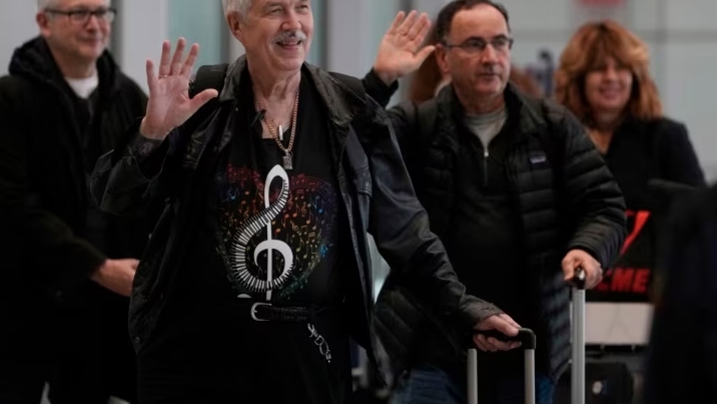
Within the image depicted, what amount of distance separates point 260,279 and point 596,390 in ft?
14.6

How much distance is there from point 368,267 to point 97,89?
9.40 ft

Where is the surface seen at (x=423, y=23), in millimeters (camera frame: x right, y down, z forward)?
(205, -567, 9572)

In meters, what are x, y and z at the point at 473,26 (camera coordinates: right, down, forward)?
(0.35, -0.54, 9.20)

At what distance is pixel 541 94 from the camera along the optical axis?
12.9 meters

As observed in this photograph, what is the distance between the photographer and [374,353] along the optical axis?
25.3 feet

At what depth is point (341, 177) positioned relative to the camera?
7374mm

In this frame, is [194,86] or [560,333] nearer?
[194,86]

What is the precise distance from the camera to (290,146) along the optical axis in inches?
290

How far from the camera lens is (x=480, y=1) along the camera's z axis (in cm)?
944

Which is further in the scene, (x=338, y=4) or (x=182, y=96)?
(x=338, y=4)

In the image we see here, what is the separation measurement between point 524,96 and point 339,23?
12072 mm

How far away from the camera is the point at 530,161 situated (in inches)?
352

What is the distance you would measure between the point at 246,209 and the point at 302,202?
140 millimetres

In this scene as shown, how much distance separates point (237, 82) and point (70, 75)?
9.24 feet

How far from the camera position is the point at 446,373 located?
8995 mm

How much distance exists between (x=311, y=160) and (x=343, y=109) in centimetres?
23

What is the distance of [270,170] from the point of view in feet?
23.9

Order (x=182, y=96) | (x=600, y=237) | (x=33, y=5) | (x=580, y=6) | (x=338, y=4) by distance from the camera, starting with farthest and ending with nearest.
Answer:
(x=580, y=6)
(x=338, y=4)
(x=33, y=5)
(x=600, y=237)
(x=182, y=96)

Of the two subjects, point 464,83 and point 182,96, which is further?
point 464,83

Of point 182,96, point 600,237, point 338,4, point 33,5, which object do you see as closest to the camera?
point 182,96

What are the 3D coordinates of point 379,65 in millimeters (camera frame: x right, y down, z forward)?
(63, -418, 9254)

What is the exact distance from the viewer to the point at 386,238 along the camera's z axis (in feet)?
25.5
